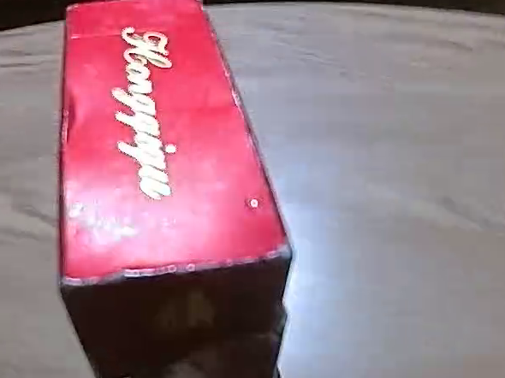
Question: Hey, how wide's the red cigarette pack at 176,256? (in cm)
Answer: around 2.5 cm

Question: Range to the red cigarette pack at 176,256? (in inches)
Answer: around 2.1 in

